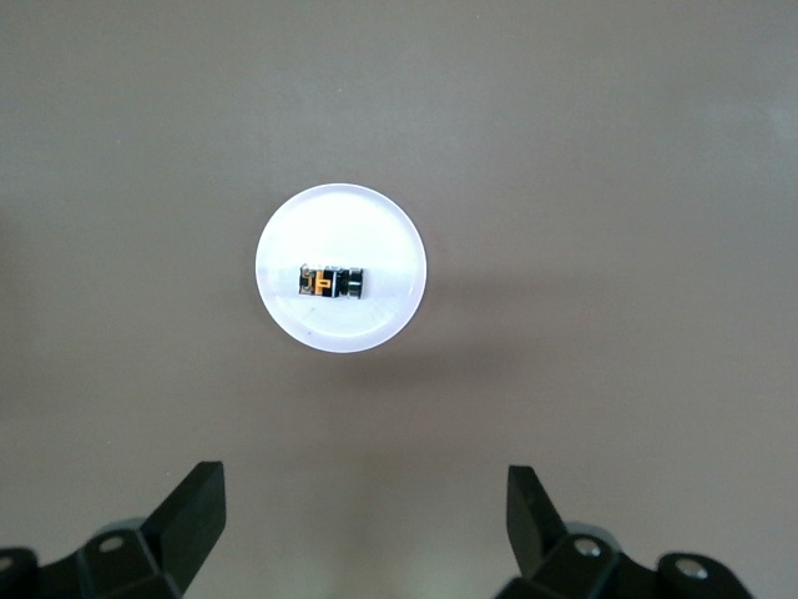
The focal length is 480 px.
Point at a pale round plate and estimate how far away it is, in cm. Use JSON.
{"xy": [344, 225], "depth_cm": 53.2}
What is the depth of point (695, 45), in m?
0.51
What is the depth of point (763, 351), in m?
0.57
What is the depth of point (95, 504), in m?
0.59
